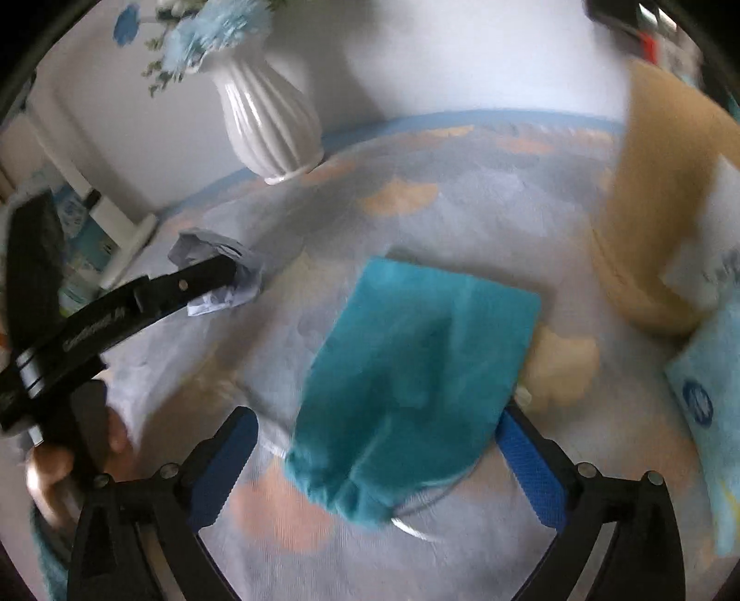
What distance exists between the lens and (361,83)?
242mm

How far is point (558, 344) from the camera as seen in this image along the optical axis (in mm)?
119

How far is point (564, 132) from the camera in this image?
20.7cm

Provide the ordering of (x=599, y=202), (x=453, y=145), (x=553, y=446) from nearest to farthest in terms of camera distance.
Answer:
1. (x=553, y=446)
2. (x=599, y=202)
3. (x=453, y=145)

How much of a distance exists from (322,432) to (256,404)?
0.05 metres

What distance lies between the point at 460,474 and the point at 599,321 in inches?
4.18

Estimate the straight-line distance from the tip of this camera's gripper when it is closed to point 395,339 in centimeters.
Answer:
3.0

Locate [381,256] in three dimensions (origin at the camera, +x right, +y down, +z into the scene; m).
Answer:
(0.005, -0.040, 0.172)

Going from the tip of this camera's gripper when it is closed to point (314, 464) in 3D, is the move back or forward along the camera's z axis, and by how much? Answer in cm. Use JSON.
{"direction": "back", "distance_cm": 2.0}

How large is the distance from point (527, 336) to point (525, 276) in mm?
43

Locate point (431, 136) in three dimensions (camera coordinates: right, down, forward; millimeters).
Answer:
(60, -189, 242)

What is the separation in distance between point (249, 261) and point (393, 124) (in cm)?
25.0

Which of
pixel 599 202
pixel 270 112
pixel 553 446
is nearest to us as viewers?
pixel 553 446

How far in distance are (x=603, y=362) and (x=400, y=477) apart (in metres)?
0.11

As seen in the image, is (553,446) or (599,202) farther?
(599,202)

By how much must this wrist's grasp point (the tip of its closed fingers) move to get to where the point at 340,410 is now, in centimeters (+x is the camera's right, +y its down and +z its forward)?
(-1.5, 0.2, -1.0)

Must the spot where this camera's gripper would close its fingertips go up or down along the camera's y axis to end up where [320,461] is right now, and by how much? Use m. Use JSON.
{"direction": "down", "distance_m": 0.023}

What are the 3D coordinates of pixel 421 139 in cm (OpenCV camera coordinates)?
(4.9, -18.4, 24.2)

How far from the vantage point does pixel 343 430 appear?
11.5cm

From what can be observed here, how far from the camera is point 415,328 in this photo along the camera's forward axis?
0.13 meters

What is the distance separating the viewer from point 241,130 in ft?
0.62

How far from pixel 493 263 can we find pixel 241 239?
204 mm

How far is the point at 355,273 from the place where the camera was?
171mm

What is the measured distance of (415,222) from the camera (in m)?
0.18

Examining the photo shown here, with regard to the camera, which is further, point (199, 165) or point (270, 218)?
point (199, 165)

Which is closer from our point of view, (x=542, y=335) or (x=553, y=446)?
(x=553, y=446)

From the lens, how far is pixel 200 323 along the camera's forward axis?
0.19m
